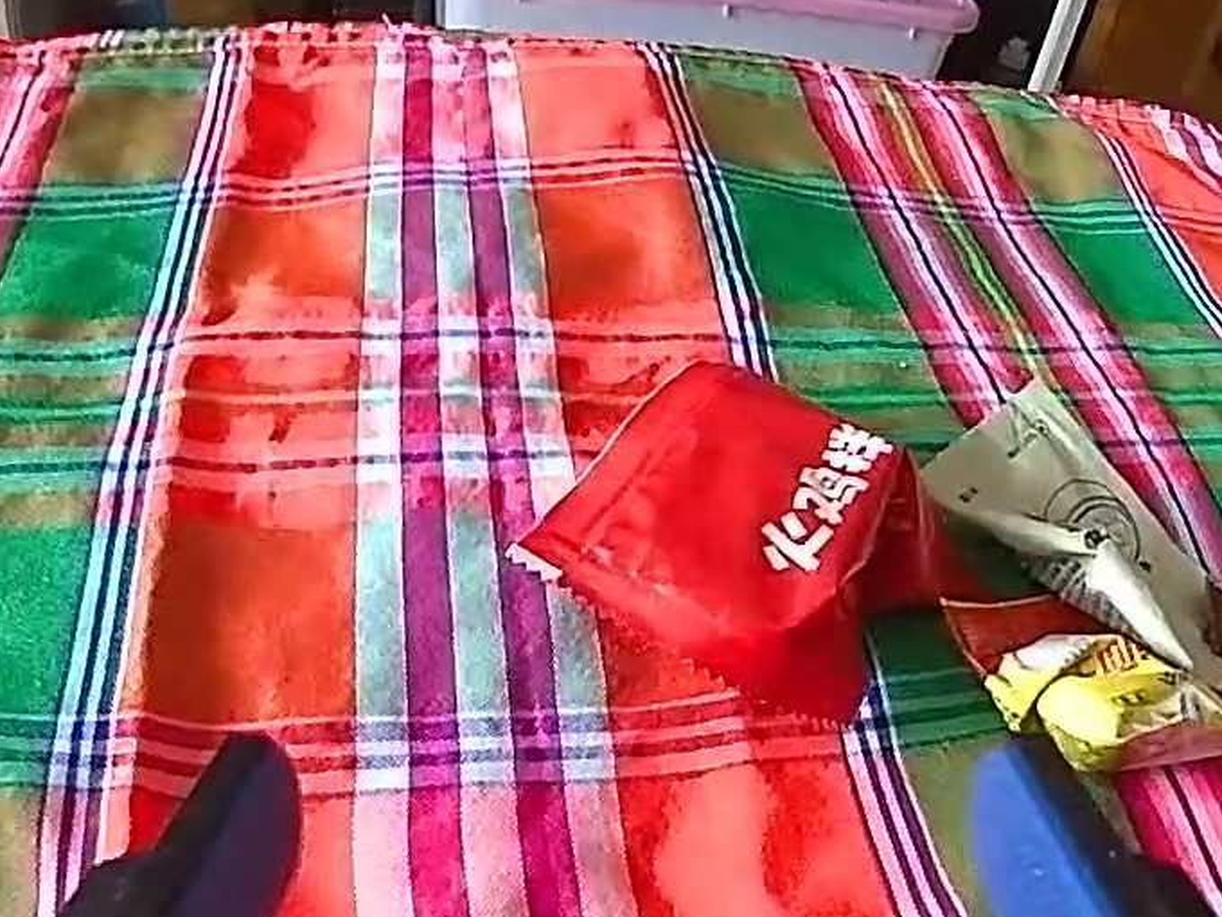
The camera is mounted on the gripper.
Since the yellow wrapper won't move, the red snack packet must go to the right in the image to meet it.
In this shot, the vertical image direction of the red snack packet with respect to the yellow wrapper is up.
